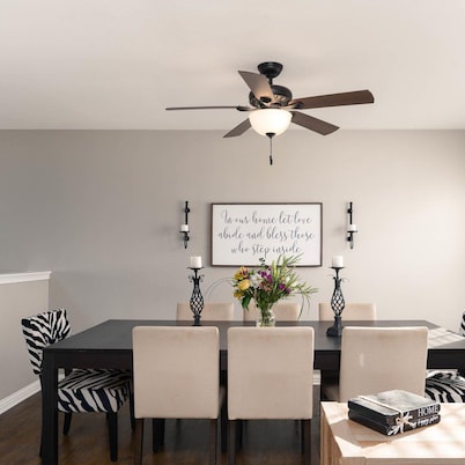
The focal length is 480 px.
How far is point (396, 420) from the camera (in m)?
1.46
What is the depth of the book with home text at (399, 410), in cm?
151.0
